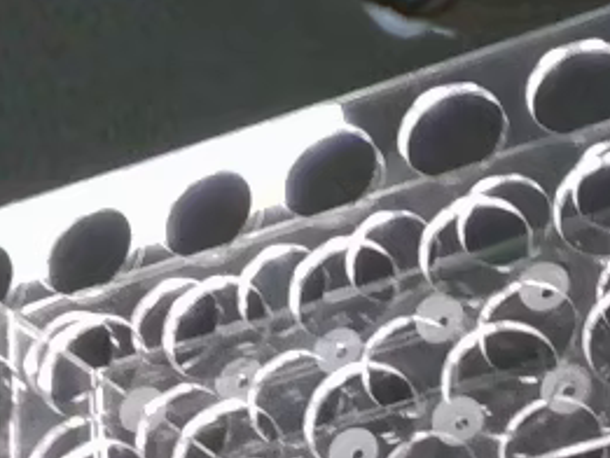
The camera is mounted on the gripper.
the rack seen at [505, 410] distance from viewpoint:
284 mm.
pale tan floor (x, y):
Not in this picture.
